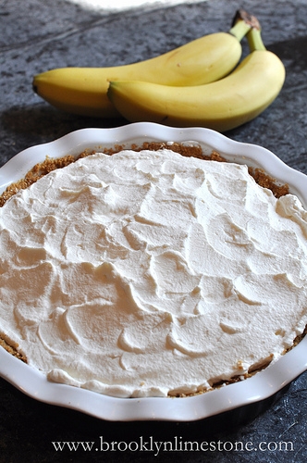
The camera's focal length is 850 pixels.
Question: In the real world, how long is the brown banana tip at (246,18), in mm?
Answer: 25

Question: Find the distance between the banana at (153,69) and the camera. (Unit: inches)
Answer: 29.1

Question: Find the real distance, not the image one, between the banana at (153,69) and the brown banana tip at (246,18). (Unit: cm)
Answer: 10.9

